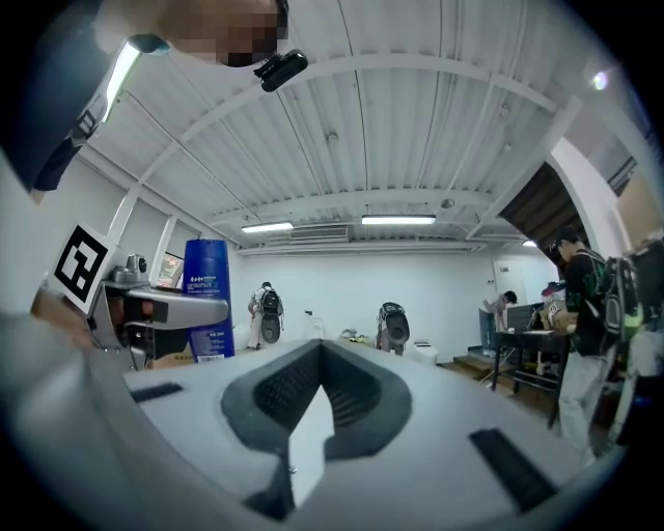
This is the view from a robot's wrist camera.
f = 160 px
A string stretched from the bottle @ (208, 270) to point (246, 235) would measure 4.23 m.
Point (441, 295) is farther from the camera than the bottle @ (208, 270) by 2.71 m.
Between point (354, 288) and point (320, 120), the one closer to the camera is point (320, 120).
The Euclidean distance from point (431, 330) to point (295, 271) measures 3.34 m.
From the viewpoint of this photo, point (246, 235) is 3.85 m away.
Out of point (431, 330) and point (295, 271), the one further from the camera is point (295, 271).
